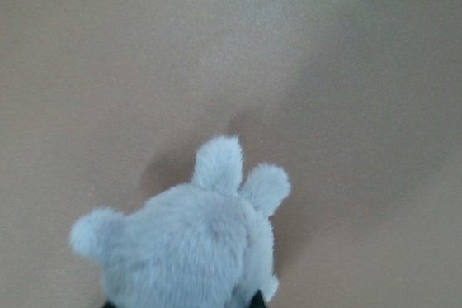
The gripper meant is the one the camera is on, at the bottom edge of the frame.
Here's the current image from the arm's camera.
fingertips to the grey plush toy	47 mm
